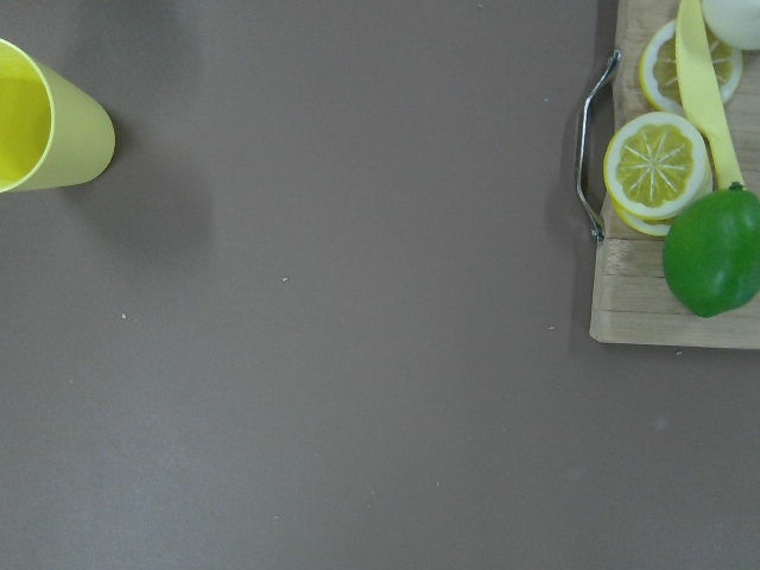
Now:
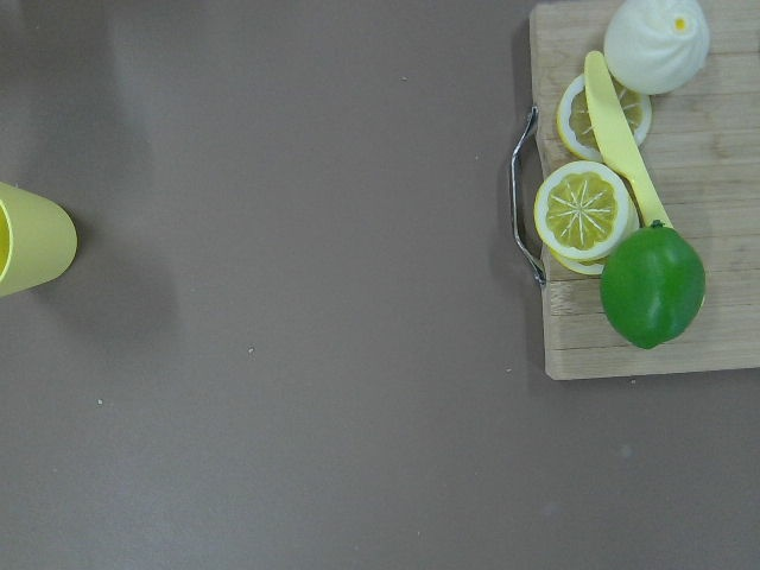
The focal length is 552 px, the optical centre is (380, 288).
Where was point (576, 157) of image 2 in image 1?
[654, 108]
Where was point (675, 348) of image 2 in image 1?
[729, 323]
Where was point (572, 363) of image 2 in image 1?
[620, 327]
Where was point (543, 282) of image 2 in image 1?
[600, 238]
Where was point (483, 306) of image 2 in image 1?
[533, 259]
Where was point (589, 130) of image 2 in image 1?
[673, 81]
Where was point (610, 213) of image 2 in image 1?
[685, 171]
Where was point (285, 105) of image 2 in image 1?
[349, 20]
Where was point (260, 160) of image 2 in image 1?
[316, 78]
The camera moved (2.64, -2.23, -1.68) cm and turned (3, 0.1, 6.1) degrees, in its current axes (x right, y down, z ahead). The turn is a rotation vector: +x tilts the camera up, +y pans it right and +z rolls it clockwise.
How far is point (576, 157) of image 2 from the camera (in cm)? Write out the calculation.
Same point in image 1: (654, 108)
Lens distortion: small
With the camera's turn undone = (654, 108) rotated by (-3, -0.1, -6.1) degrees = (629, 112)
Parallax in x = 629 - 576 = 53 px
Pixels from centre = 629 - 380 = 249 px
Depth = (focal length * move right - pixels from centre * move ahead) / parallax = (552 * 2.64 - 249 * (-1.68)) / 53 = (1457.28 - (-418.32)) / 53 = 1875.6 / 53 = 35.4 cm
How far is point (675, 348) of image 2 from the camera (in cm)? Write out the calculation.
Same point in image 1: (729, 323)
Lens distortion: small
With the camera's turn undone = (729, 323) rotated by (-3, -0.1, -6.1) degrees = (732, 315)
Parallax in x = 732 - 675 = 57 px
Pixels from centre = 732 - 380 = 352 px
Depth = (focal length * move right - pixels from centre * move ahead) / parallax = (552 * 2.64 - 352 * (-1.68)) / 57 = (1457.28 - (-591.36)) / 57 = 2048.64 / 57 = 35.9 cm
